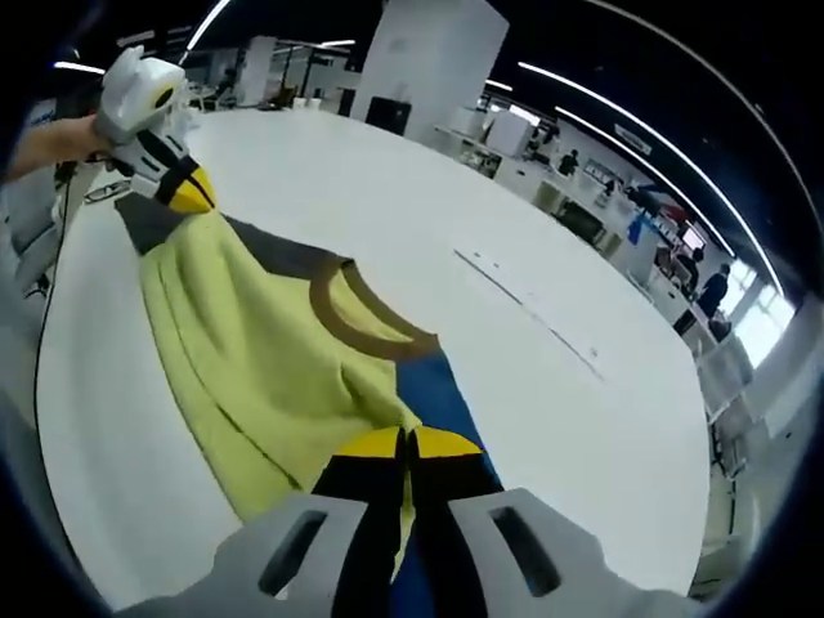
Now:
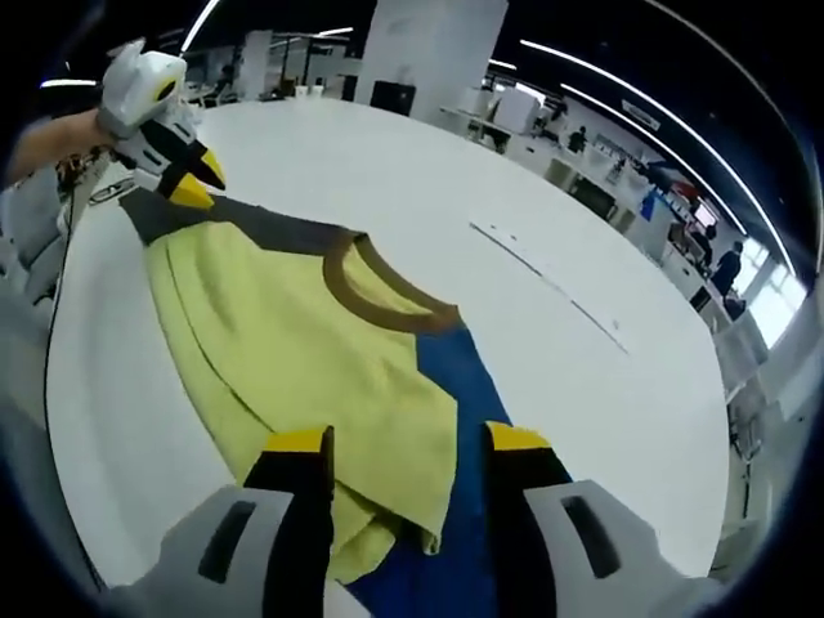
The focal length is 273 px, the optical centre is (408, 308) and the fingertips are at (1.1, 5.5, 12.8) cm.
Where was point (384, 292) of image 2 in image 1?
[368, 319]
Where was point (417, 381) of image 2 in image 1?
[395, 406]
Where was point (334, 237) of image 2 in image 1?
[321, 261]
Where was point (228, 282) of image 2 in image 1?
[218, 299]
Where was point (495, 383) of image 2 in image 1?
[470, 411]
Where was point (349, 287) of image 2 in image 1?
[334, 312]
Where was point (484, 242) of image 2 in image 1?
[467, 270]
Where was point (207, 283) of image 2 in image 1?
[199, 298]
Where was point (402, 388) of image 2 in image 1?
[380, 412]
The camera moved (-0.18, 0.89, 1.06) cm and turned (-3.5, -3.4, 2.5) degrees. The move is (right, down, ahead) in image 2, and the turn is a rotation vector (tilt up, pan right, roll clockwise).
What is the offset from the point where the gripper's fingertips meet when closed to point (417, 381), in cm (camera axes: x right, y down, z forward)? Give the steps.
Same point in image 1: (395, 406)
Lens distortion: small
With the camera's turn undone = (395, 406) rotated by (3.5, 3.4, -2.5) degrees = (415, 388)
Disparity in y = 388 − 381 = 7 px, too small to triangulate
Depth by eye ≈ 15.9 cm
Right of the camera ≈ 0.6 cm
Down from the camera ≈ 4.4 cm
Offset = (right, down, depth) − fingertips = (0.6, 4.4, 15.9) − (1.1, 5.5, 12.8) = (-0.5, -1.1, 3.1) cm
Between the fingers? no
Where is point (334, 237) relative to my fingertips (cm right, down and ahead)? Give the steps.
Same point in image 1: (321, 261)
Lens distortion: too large to triangulate
Depth by eye ≈ 26.7 cm
Right of the camera ≈ -7.6 cm
Down from the camera ≈ -7.3 cm
Offset = (right, down, depth) − fingertips = (-7.6, -7.3, 26.7) − (1.1, 5.5, 12.8) = (-8.7, -12.8, 13.9) cm
Between the fingers? no
